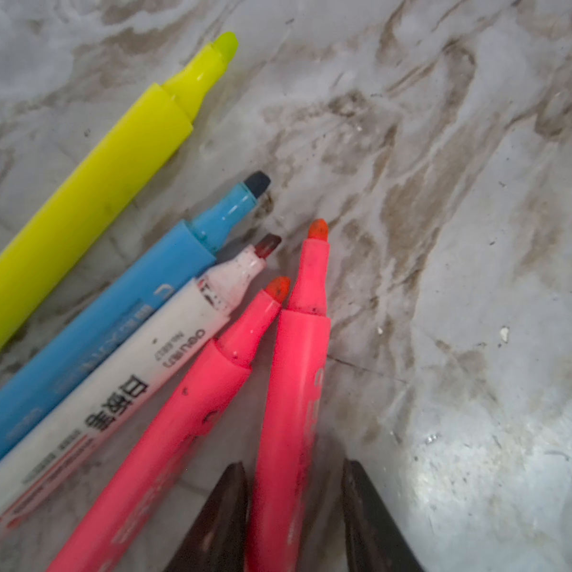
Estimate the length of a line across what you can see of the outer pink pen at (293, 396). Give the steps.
Physical size ≈ 1.4 cm
Endpoints: (267, 392), (319, 400)
Apparent size = √((319 − 267)² + (400 − 392)²) = 53 px
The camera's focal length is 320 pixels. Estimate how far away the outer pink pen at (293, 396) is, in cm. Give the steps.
Distance = focal length × physical size ÷ apparent size = 320 × 1.4 ÷ 53 = 8.5 cm
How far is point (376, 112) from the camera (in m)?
0.100
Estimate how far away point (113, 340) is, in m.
0.090
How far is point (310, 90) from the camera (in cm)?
10.1
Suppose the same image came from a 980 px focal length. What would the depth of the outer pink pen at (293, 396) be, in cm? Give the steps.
Distance = focal length × physical size ÷ apparent size = 980 × 1.4 ÷ 53 = 25.9 cm
